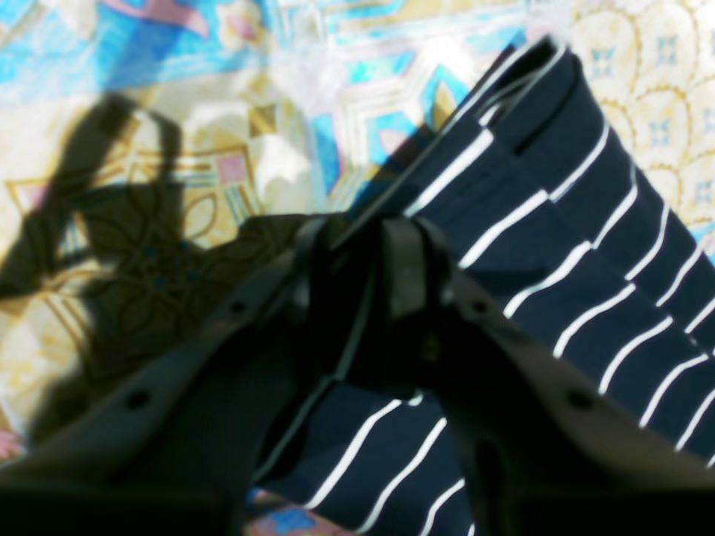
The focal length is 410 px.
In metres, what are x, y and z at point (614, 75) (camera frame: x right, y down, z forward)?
(0.088, -0.066, 0.135)

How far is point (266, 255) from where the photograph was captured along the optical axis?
11.8 cm

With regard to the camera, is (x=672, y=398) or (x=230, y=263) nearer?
(x=230, y=263)

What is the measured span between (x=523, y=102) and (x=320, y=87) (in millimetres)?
59

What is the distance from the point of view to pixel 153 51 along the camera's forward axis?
98 millimetres

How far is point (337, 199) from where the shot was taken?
0.120 meters

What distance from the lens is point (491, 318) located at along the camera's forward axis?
0.081 metres

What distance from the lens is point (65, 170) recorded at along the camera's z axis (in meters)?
0.099

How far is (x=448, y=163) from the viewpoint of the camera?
11.6cm

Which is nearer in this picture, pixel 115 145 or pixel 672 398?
pixel 115 145

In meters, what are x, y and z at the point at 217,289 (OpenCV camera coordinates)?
(-0.040, 0.006, 0.117)

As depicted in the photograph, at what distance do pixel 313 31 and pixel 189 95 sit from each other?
0.036m

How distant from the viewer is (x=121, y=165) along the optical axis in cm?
10.2

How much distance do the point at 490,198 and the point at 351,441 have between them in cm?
8.8

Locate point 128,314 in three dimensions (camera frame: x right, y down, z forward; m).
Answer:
(-0.062, 0.013, 0.112)

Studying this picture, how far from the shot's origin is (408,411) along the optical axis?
13.2cm

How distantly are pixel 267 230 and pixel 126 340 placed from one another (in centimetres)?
4.9

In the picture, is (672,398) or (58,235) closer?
(58,235)

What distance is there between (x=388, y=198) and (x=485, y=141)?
0.106 ft

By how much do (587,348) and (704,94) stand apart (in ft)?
0.350

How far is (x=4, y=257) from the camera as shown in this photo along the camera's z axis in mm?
100
